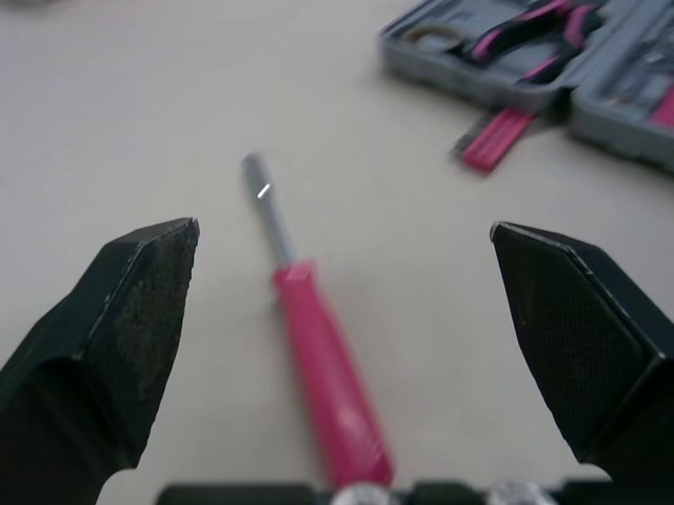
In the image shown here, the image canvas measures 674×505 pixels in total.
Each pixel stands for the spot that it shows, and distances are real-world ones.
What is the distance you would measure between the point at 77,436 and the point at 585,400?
0.078 metres

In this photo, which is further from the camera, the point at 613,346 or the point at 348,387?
the point at 348,387

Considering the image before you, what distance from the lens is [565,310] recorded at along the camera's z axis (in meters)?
0.071

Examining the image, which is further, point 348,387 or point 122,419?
point 348,387

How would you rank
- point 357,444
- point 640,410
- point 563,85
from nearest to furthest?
point 640,410
point 357,444
point 563,85

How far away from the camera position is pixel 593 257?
6.9cm

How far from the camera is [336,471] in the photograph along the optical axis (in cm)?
13.9

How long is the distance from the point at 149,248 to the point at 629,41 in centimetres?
31.3

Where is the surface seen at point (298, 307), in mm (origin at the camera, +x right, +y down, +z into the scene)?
(-17, 23, 175)

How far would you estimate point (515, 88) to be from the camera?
24.4cm

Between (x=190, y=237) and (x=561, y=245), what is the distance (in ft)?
0.258

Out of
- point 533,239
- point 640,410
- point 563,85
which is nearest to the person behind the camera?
point 640,410

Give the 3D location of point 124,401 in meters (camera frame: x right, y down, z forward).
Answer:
(-0.033, 0.023, 0.063)

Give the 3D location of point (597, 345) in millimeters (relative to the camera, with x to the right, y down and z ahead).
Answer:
(41, 15, 64)

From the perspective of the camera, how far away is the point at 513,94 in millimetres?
245

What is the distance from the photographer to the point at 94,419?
0.197 ft

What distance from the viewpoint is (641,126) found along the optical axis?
214 mm

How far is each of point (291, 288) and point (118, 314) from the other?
11.9cm

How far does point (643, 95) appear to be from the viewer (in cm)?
23.4

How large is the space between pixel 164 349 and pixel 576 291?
74mm

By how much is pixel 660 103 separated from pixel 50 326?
296 mm

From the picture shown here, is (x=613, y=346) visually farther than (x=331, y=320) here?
No

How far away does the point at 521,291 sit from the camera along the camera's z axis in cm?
8.6
